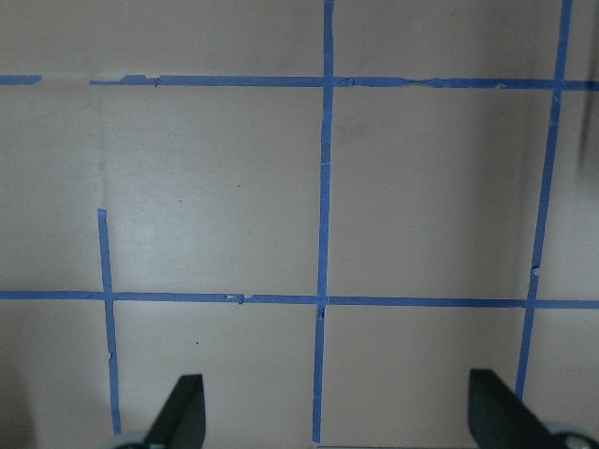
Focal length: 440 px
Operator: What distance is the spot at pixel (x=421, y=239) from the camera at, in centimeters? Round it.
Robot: It's 48 cm away.
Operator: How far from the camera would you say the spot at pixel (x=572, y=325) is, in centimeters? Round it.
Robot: Roughly 50 cm.
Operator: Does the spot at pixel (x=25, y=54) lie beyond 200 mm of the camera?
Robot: yes
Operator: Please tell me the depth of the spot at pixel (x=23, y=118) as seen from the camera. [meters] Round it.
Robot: Estimated at 0.46 m.
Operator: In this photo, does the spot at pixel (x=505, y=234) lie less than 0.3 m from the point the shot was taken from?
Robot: no
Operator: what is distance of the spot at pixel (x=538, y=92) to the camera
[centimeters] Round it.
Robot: It's 45 cm away.
